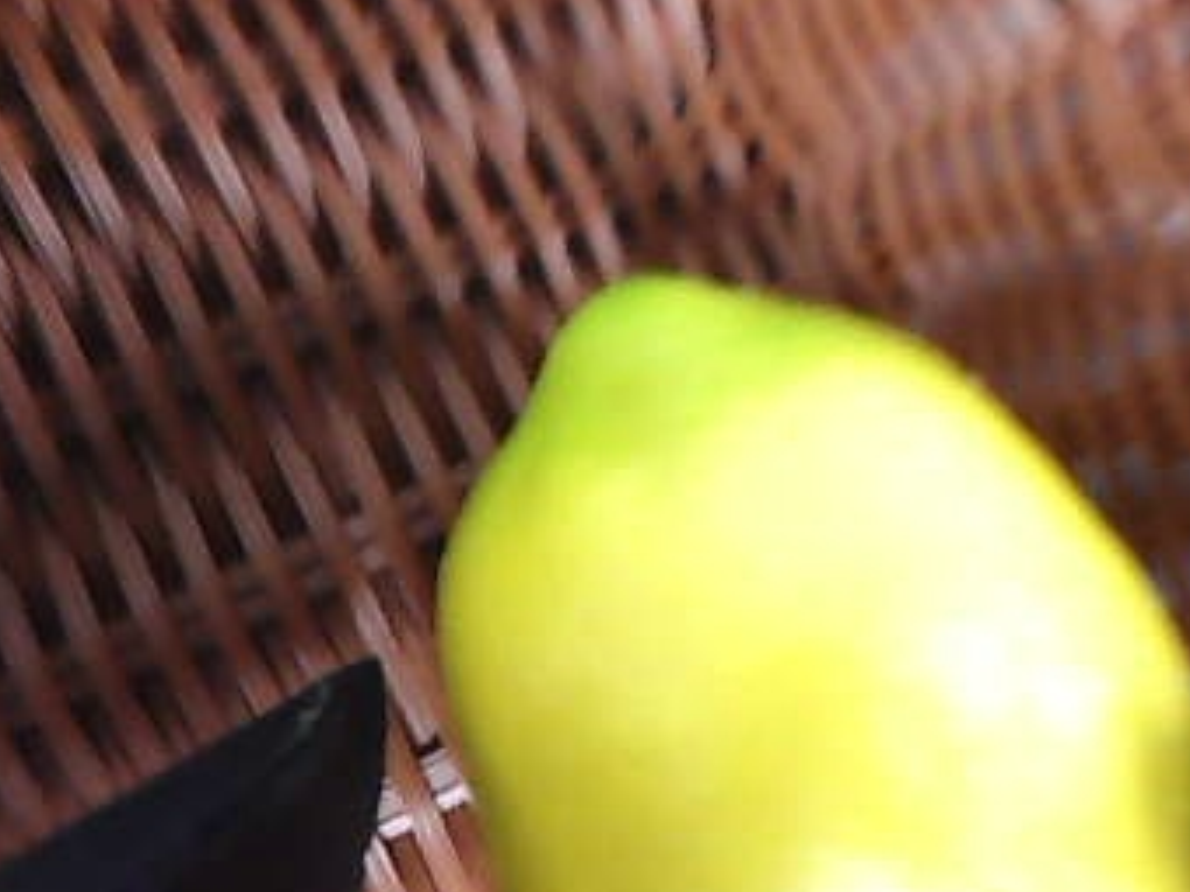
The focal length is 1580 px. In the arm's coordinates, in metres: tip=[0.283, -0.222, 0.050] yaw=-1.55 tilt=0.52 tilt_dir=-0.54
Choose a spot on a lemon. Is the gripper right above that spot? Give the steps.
Lemon: at (834, 736)
Spot straight below the gripper: (823, 708)
Gap right in the picture ≈ -0.006 m
Gap up in the picture ≈ 0.001 m
Picture right, in the arm's axes = (cos(yaw), sin(yaw)) = (cos(-1.55), sin(-1.55)) = (0.021, -1.000)
Picture up, in the arm's axes = (-sin(yaw), cos(yaw)) = (1.000, 0.021)
Move = gap right × picture right + gap up × picture up = -0.006 × (0.021, -1.000) + 0.001 × (1.000, 0.021) = (0.001, 0.006) m
Goal = tip + move = (0.283, -0.222) + (0.001, 0.006) = (0.284, -0.216) m
Length of the move = √(0.001² + 0.006²) = 0.006 m
Lined up (within 0.02 m)? 0.006 < 0.02, so yes
